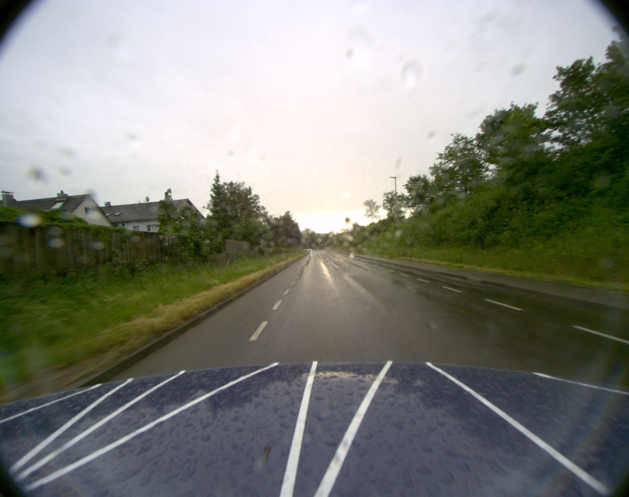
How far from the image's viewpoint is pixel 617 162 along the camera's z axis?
10181 mm

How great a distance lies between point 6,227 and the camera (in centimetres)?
615

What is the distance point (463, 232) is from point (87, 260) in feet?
65.2

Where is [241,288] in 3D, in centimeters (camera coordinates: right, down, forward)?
(-275, 138, 818)

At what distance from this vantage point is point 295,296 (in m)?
7.89

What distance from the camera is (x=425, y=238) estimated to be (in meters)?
19.0

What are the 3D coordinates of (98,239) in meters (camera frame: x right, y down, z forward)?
(-7.54, -0.40, 7.68)

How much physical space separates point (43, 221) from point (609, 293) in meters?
17.7

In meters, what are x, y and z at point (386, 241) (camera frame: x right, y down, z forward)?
(11.03, -1.45, 34.39)

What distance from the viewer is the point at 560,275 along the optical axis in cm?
806

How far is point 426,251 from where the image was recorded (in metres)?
18.6

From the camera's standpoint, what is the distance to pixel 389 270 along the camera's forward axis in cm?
1441

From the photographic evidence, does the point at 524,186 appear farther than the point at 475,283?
Yes

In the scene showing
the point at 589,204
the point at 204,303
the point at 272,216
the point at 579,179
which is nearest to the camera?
the point at 204,303

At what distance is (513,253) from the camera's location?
36.5ft

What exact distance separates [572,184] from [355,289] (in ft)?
41.9

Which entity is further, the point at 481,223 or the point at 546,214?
the point at 481,223

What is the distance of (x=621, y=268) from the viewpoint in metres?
6.99

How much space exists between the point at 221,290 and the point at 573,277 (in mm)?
12366

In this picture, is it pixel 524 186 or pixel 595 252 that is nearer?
pixel 595 252

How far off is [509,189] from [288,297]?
17.2 m

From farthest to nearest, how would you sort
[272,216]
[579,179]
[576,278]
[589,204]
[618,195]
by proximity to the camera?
[272,216], [579,179], [589,204], [618,195], [576,278]

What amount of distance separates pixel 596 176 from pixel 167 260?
855 inches
